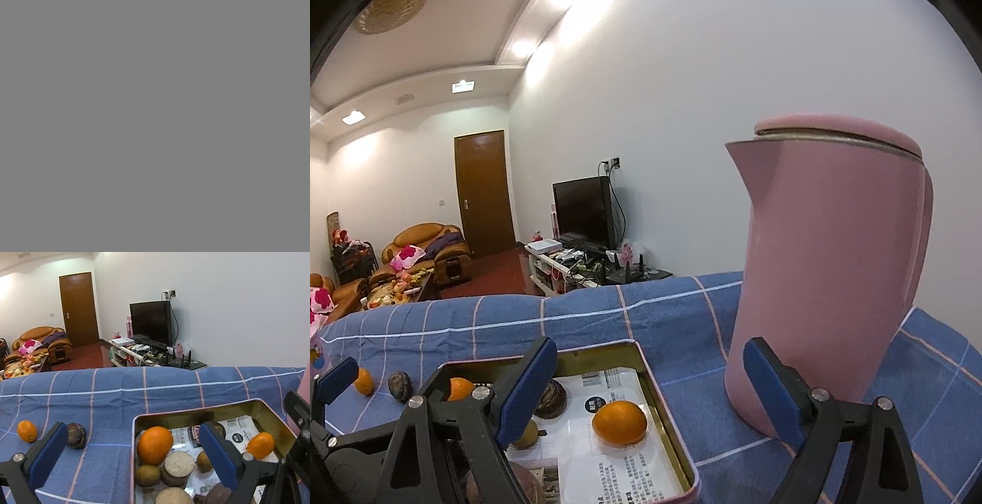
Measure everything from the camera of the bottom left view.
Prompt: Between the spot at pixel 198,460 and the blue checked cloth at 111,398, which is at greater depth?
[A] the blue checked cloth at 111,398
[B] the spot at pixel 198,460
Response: A

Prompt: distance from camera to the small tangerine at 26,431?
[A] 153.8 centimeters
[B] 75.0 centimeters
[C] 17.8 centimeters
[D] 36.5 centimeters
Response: C

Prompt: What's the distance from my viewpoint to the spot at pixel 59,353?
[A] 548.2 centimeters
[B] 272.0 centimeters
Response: B

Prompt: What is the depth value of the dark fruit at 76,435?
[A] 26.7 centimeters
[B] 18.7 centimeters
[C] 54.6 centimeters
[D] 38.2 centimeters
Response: B

